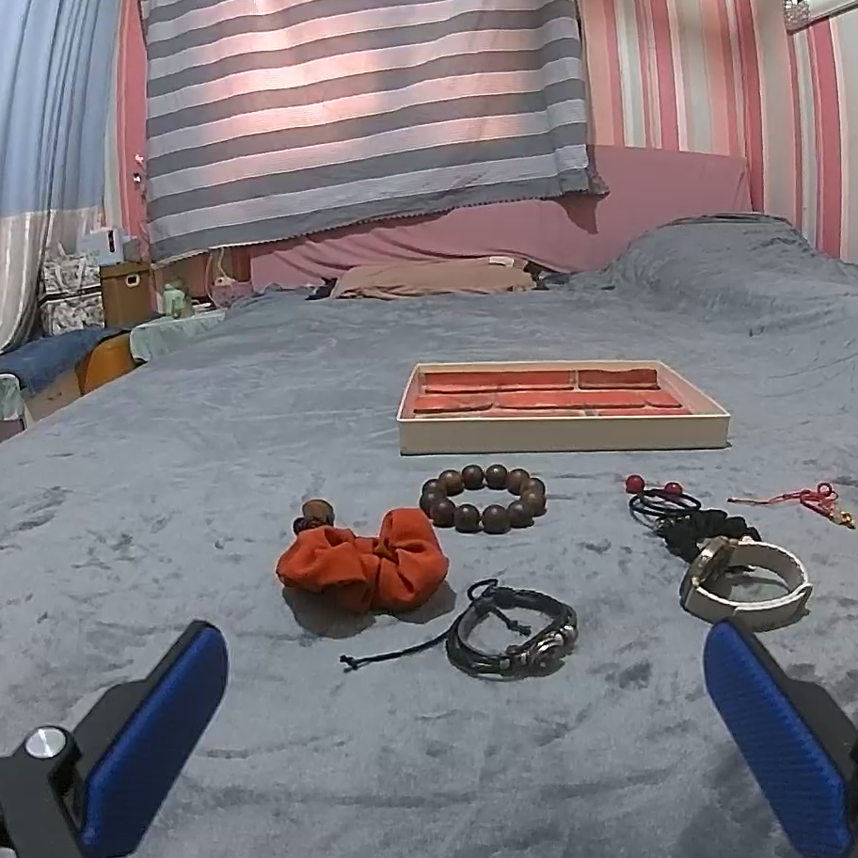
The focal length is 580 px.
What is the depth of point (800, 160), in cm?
164.0
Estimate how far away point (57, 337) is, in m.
1.694
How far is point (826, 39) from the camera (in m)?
1.273
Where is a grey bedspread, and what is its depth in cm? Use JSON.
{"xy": [411, 854], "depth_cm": 17.2}
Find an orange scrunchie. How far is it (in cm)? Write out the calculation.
Pixel: (395, 570)
Opposite edges: (289, 585), (441, 550)
Apparent size = sqrt((441 - 289)**2 + (585 - 550)**2) = 156 px
Actual size ~ 8.7 cm
Distance from the camera = focal length * actual size / apparent size = 580 * 8.7 / 156 = 32.3 cm
